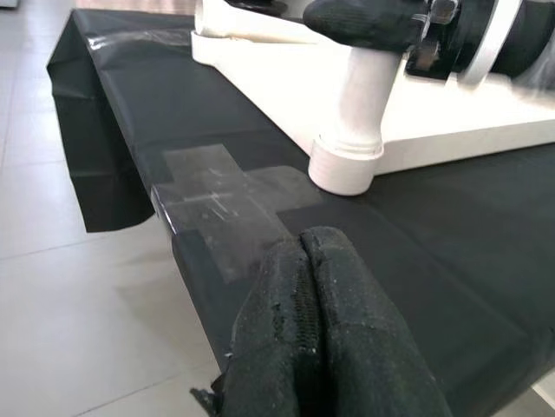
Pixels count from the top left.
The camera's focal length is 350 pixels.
what depth is the white leg @ x=362, y=104 at
Answer:
0.228 m or so.
Give me the depth of pixel x=325, y=367.
Answer:
0.061 m from the camera.
Tell me how far into the scene pixel x=424, y=310 sits, measured from the camera.
Answer:
0.200 m, roughly.
Say the depth of pixel x=305, y=182.
Answer:
Roughly 0.285 m.
Relative to pixel x=523, y=339, how far back does pixel x=133, y=135 sit?
Answer:
Around 0.105 m, I think.
Where along the depth axis is pixel x=362, y=52, counting from the camera?
Answer:
I'd estimate 0.209 m.
What's the 3D distance the white leg @ x=362, y=104 to pixel x=424, y=310?
Answer:
The distance is about 0.131 m.
